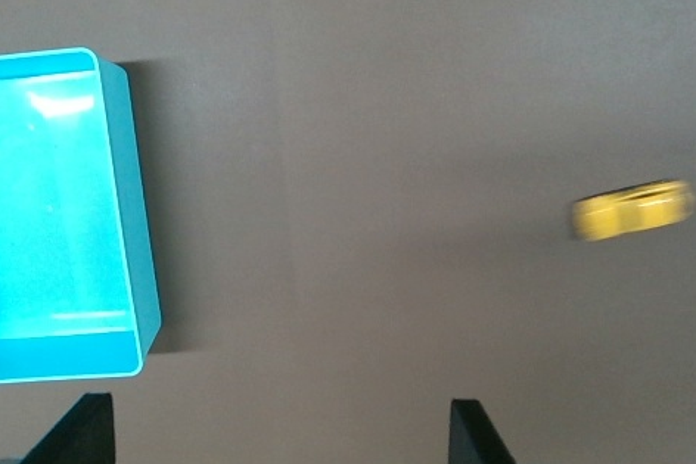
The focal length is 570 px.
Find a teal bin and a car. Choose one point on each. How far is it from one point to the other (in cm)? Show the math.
Teal bin: pixel (137, 226), depth ~ 61.5 cm
Car: pixel (634, 212), depth ~ 60.0 cm
Gap in the image plane ~ 52.9 cm
Depth gap = 61.5 - 60.0 = 1.5 cm
Distance = sqrt(gap in the image plane**2 + depth gap**2) = sqrt(52.9**2 + 1.5**2) = 52.9 cm
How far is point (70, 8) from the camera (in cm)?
60.7
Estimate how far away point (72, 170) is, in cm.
64.0
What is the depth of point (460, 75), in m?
0.612
